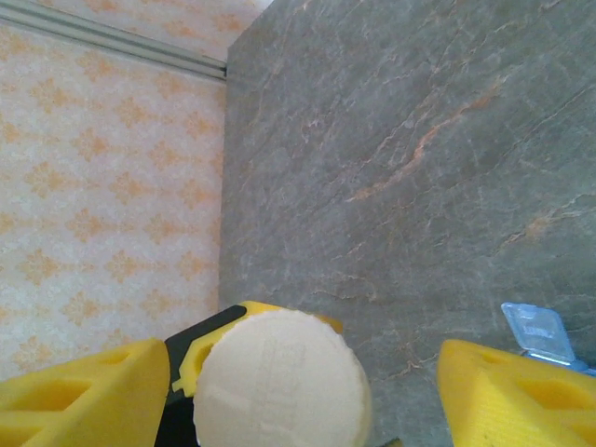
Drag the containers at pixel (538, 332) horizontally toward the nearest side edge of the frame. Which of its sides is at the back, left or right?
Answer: Left.
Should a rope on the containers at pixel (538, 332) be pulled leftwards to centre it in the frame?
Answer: Yes.
